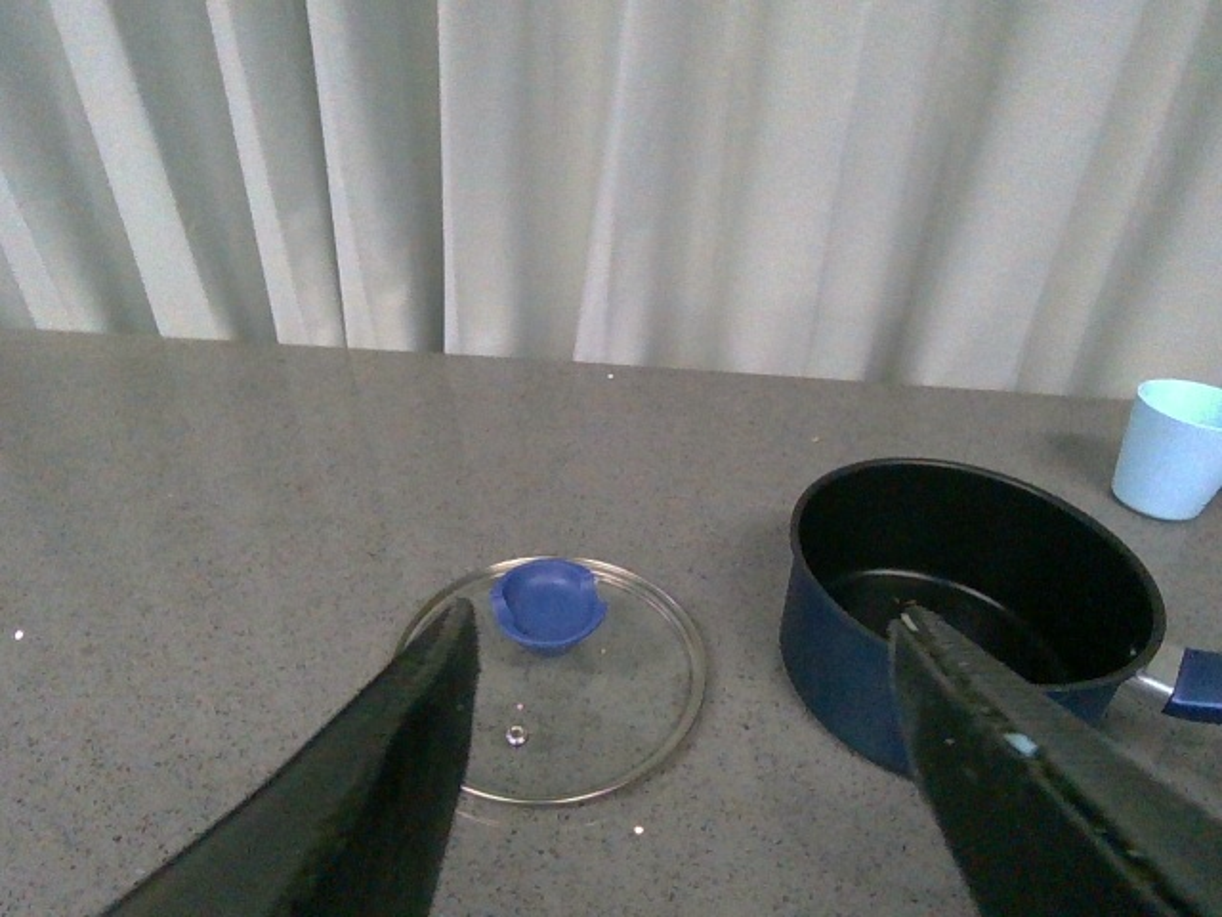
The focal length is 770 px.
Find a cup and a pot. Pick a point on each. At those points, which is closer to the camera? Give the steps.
Cup: at (1169, 467), depth ≈ 52.2 cm
Pot: at (969, 543), depth ≈ 44.7 cm
Compare the depths: 44.7 < 52.2
Answer: pot
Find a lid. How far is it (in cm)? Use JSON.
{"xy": [575, 725], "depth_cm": 37.9}
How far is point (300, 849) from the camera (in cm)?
6.0
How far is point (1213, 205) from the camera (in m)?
0.613
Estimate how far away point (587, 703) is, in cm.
39.0
